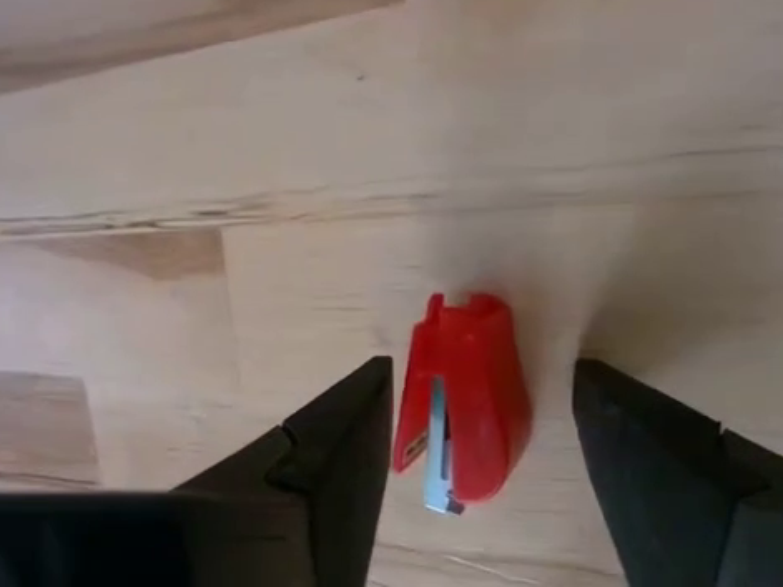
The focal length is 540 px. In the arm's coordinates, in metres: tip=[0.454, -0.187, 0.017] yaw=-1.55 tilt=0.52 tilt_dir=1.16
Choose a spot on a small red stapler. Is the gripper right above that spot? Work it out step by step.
Small red stapler: pixel (464, 411)
Where the gripper would land: (501, 386)
Gap right in the image ~ -0.002 m
Gap up in the image ~ -0.001 m
Image right, in the arm's axes = (cos(yaw), sin(yaw)) = (cos(-1.55), sin(-1.55)) = (0.021, -1.000)
Image up, in the arm's axes = (-sin(yaw), cos(yaw)) = (1.000, 0.021)
Move = gap right * image right + gap up * image up = -0.002 * (0.021, -1.000) + (-0.001) * (1.000, 0.021) = (-0.001, 0.002) m
Target = tip + move = (0.454, -0.187) + (-0.001, 0.002) = (0.453, -0.185) m
Length of the move = sqrt((-0.001)**2 + 0.002**2) = 0.002 m
Lined up (within 0.02 m)? 0.002 < 0.02, so yes
